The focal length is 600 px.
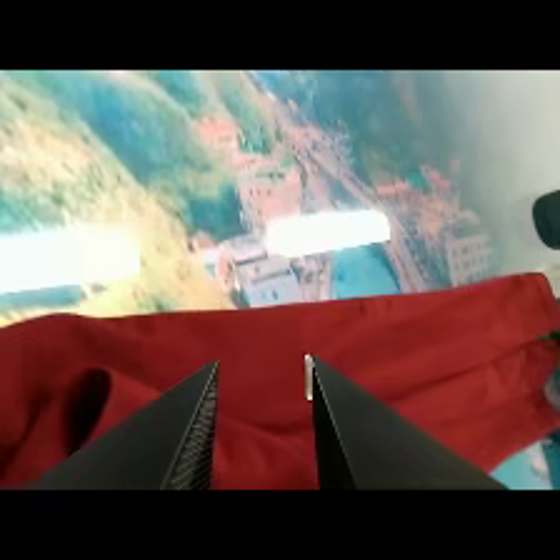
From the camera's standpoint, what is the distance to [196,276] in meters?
0.384

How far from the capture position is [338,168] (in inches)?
19.78

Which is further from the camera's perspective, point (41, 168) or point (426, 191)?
point (426, 191)

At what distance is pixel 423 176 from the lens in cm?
59.8

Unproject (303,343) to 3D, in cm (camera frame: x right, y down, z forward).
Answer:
(2.9, 3.7, 41.5)

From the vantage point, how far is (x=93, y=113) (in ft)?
1.138

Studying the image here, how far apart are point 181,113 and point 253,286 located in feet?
0.408

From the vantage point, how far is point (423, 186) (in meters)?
0.595

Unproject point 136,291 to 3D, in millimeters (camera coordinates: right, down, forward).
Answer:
(-73, 1, 351)

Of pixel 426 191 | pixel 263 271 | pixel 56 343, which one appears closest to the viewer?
pixel 56 343

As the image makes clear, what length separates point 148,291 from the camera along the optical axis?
357 mm

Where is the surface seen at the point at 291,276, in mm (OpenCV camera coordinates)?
(22, -10, 443)

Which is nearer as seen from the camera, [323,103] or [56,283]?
[56,283]

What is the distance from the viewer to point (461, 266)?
624mm

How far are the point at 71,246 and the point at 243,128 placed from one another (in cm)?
16.6

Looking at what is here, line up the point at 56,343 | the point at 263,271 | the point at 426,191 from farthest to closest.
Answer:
the point at 426,191 → the point at 263,271 → the point at 56,343

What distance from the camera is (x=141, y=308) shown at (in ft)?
1.157

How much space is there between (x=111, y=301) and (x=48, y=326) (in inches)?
1.93

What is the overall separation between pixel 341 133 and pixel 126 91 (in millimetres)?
211

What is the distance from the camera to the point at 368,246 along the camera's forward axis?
0.517m

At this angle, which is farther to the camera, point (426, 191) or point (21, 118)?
point (426, 191)

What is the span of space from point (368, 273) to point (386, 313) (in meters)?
0.038

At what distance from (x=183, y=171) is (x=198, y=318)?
0.320ft
